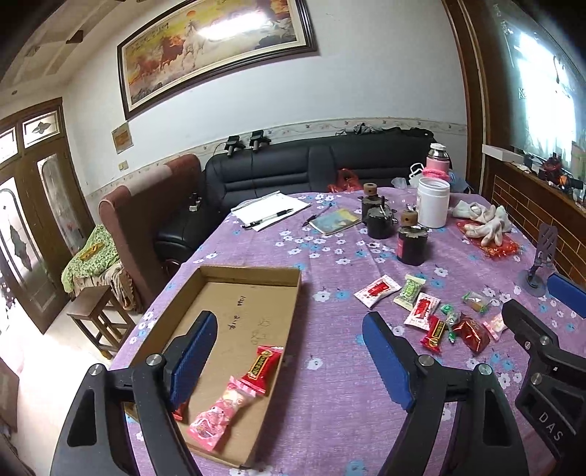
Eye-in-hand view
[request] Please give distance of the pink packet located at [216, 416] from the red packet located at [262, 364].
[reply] I get 8.6 centimeters.
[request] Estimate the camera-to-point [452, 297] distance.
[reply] About 29.1 centimeters.
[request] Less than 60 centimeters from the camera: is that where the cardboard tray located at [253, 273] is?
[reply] yep
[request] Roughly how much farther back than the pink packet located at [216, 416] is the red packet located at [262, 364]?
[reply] Approximately 5.7 centimeters.
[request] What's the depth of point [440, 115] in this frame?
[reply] Close to 122.8 centimeters.
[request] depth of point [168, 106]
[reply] It's roughly 148.2 centimeters from the lens.
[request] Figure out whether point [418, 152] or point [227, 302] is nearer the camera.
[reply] Point [227, 302] is closer to the camera.
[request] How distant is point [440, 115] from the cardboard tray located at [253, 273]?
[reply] It comes to 187.6 centimeters.
